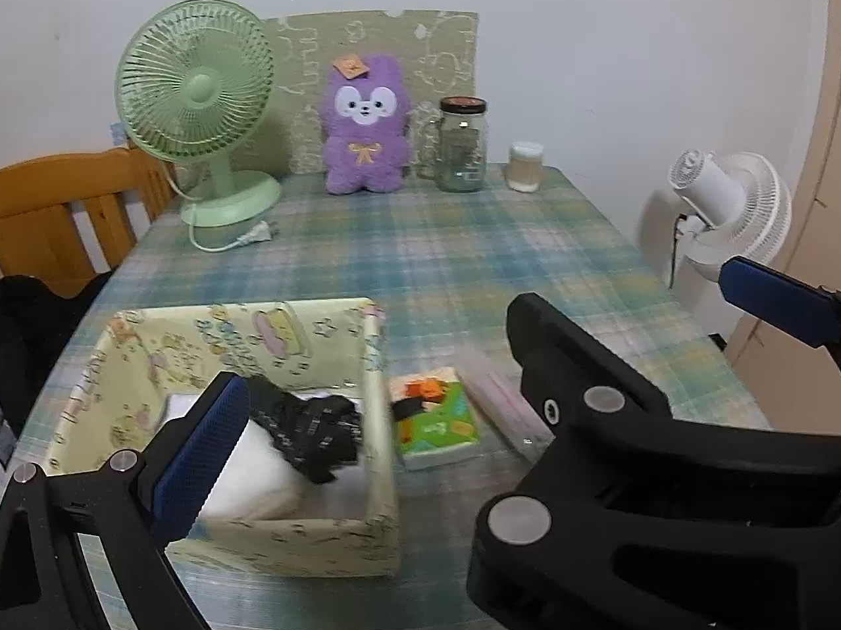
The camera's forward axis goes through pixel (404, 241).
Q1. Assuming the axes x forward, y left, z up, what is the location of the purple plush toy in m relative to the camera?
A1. (0.566, 0.068, 0.221)

